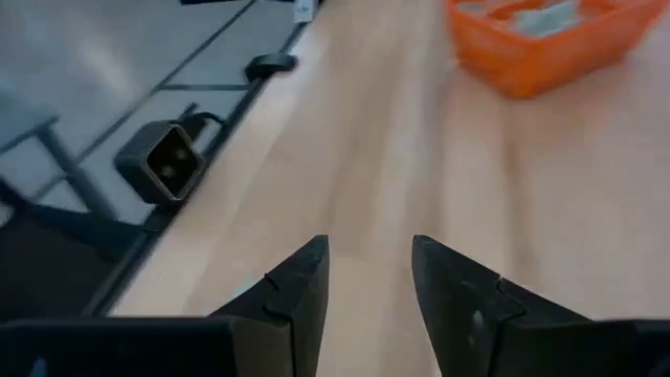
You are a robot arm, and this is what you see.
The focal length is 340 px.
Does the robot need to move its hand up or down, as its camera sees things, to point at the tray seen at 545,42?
Up.
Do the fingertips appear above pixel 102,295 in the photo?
Yes.
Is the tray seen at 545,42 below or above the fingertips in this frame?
Above.
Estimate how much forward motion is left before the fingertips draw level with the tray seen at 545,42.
6.3 inches.
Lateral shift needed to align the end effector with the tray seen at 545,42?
5.3 inches right.
